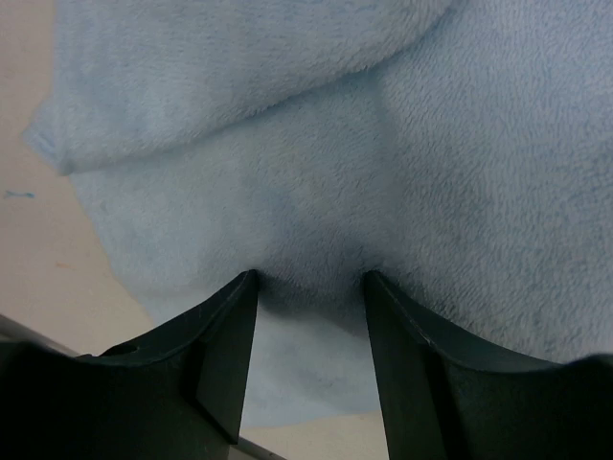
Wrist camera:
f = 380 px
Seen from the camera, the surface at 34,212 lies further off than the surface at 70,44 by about 3.7cm.
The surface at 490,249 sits 13.8cm from the camera.
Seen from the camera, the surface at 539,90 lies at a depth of 11.3cm.
